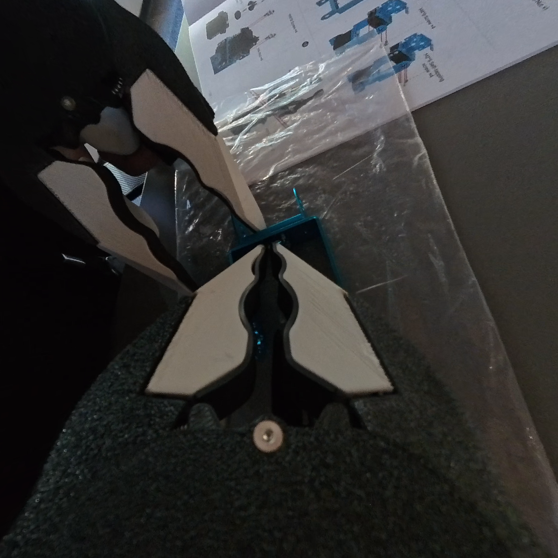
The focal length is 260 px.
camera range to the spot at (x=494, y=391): 12.0 cm
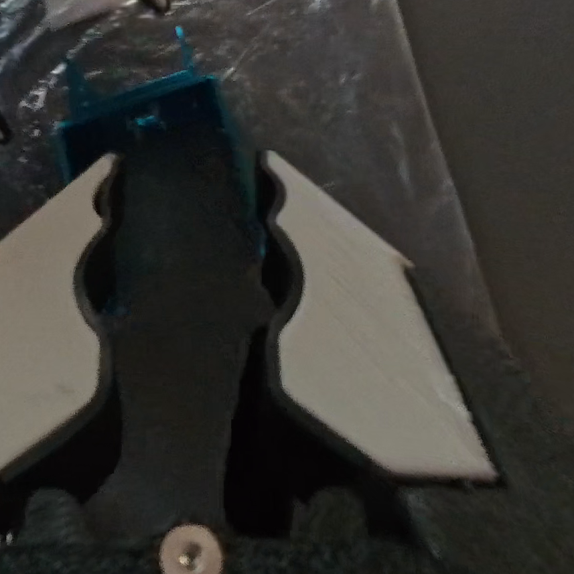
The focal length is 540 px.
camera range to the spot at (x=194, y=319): 18.2 cm
